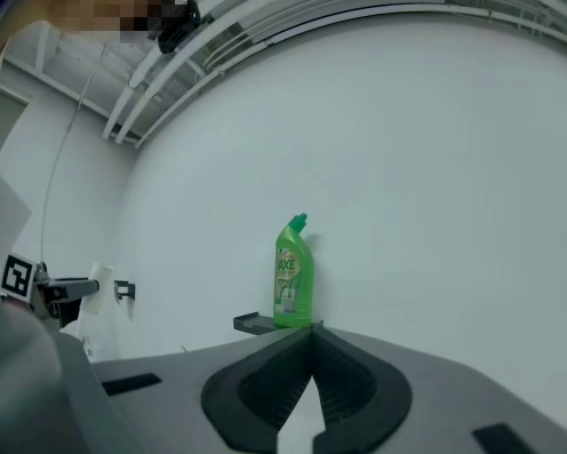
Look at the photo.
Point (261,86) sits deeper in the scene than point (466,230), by 52.6 cm.
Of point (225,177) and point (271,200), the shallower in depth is point (271,200).
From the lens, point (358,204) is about 35.3 cm away.
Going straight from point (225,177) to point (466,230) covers 71.6 cm.
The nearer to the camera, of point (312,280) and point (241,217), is point (312,280).
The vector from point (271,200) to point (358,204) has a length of 23.5 cm.
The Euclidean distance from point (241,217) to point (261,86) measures 70.8 cm.
